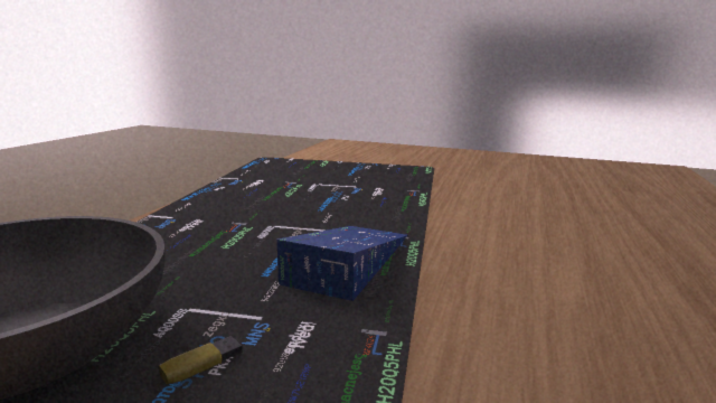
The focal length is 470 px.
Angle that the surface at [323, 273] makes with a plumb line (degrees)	0°
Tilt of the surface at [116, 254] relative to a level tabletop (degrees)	61°
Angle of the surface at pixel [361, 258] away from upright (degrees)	1°
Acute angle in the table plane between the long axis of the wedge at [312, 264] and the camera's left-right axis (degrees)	68°
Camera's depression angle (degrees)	17°
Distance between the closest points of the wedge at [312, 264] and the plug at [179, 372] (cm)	7.1 cm
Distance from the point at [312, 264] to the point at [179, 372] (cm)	10.8 cm
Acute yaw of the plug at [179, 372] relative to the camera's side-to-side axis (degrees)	42°
